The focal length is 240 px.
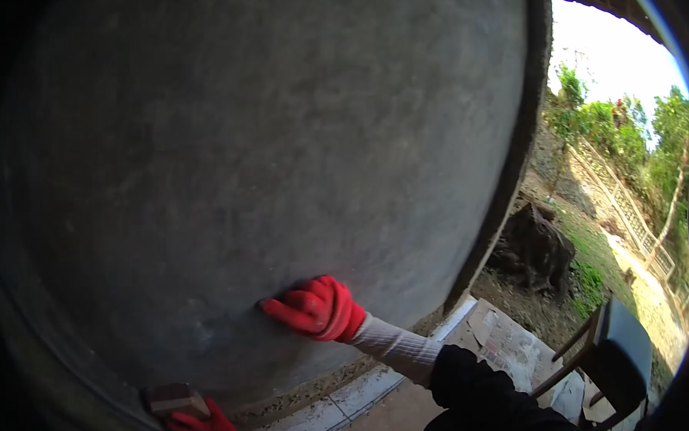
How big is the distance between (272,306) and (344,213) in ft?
0.462

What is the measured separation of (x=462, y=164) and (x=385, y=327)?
1.047ft

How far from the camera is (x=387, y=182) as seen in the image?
0.981 feet

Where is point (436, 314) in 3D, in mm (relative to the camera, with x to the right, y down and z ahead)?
(355, 381, 808)

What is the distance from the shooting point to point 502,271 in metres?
1.189

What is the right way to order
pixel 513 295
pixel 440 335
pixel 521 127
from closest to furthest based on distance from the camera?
pixel 521 127, pixel 440 335, pixel 513 295

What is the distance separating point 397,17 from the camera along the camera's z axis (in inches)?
7.28

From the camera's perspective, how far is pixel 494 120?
422 millimetres

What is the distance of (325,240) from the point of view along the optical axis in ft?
0.926

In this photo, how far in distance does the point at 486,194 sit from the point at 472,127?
10.36 inches

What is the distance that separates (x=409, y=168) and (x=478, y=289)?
1.124m

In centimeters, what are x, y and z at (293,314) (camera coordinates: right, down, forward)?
(-6.0, 11.7, 25.7)

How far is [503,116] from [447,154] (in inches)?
10.70

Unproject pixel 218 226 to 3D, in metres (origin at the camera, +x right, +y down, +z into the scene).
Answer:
(-0.113, 0.010, 0.191)

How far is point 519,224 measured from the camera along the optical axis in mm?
1226

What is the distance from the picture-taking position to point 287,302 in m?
0.263

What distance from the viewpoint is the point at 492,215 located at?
675mm

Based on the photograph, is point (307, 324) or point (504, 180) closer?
point (307, 324)

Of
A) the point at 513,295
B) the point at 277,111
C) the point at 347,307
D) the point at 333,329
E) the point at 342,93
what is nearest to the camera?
the point at 277,111

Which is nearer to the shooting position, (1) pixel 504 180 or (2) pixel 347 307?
(2) pixel 347 307

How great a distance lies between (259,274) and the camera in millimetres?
246

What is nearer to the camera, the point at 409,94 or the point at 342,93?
the point at 342,93

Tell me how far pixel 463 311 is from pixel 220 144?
1048 millimetres
